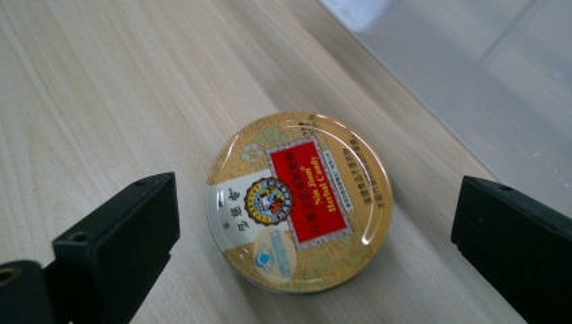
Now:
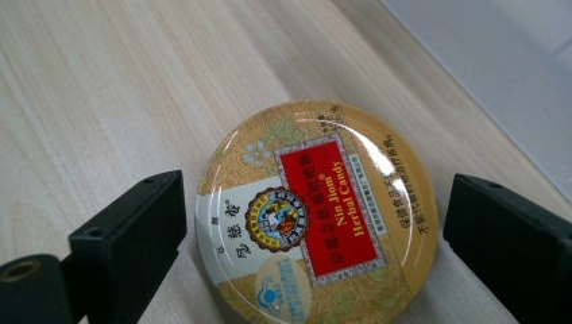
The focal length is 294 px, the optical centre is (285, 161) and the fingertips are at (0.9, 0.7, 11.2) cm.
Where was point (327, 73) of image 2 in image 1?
[307, 91]
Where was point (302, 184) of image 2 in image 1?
[288, 174]
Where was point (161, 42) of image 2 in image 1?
[172, 71]
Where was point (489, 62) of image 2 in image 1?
[438, 78]
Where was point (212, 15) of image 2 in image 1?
[213, 48]
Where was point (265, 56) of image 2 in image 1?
[257, 79]
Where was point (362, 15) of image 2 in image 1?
[335, 44]
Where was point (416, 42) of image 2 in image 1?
[380, 65]
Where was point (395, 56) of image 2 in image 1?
[363, 75]
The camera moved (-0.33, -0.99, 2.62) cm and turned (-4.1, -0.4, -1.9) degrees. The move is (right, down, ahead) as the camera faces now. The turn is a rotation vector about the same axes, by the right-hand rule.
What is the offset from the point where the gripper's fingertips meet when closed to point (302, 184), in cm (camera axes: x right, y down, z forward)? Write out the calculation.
Same point in image 1: (288, 174)
Lens distortion: small
Without the rotation = (288, 174) rotated by (4.1, 0.4, 1.9) degrees = (290, 153)
Disparity in y = 153 - 184 = -31 px
Pixels from centre = 153 - 161 = -8 px
Depth = (focal length × move down - pixels from centre × move ahead) / disparity = (294 × (-0.99) - (-8) × 2.62) / (-31) = (-291.06 - (-20.96)) / (-31) = -270.1 / (-31) = 8.7 cm
Right of the camera = (x - centre x) × depth / focal length = (302 - 285) × 8.7 / 294 = 0.5 cm
Down from the camera = (y - centre y) × depth / focal length = (184 - 161) × 8.7 / 294 = 0.7 cm
From the fingertips = (right, down, depth) - fingertips = (0.5, 0.7, 8.7) - (0.9, 0.7, 11.2) = (-0.4, 0.0, -2.5) cm
Between the fingers? yes
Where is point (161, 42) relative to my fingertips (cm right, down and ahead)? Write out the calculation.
Same point in image 1: (172, 71)
Lens distortion: small
Without the rotation = (172, 71) rotated by (4.1, 0.4, 1.9) degrees = (175, 44)
Disparity in x = 175 - 161 = 14 px
Pixels from centre = 175 - 285 = -110 px
Depth = (focal length × move right - pixels from centre × move ahead) / disparity = (294 × (-0.33) - (-110) × 2.62) / 14 = (-97.02 - (-288.2)) / 14 = 191.18 / 14 = 13.7 cm
Right of the camera = (x - centre x) × depth / focal length = (161 - 285) × 13.7 / 294 = -5.8 cm
Down from the camera = (y - centre y) × depth / focal length = (42 - 161) × 13.7 / 294 = -5.5 cm
From the fingertips = (right, down, depth) - fingertips = (-5.8, -5.5, 13.7) - (0.9, 0.7, 11.2) = (-6.7, -6.2, 2.5) cm
Between the fingers? no
